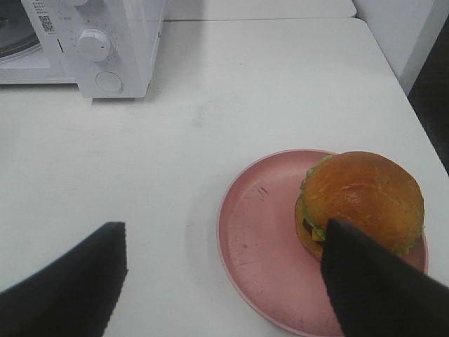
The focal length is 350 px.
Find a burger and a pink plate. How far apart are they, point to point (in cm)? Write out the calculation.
Burger: at (361, 200), depth: about 29.8 cm
Pink plate: at (259, 239), depth: about 37.8 cm
Difference across the image: about 9.4 cm
Depth difference = 37.8 - 29.8 = 8.0 cm
Distance = sqrt(difference across the image^2 + depth difference^2) = sqrt(9.4^2 + 8.0^2) = 12.3 cm
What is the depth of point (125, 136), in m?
0.489
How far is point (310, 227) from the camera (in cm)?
34.1
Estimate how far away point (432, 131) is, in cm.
55.2
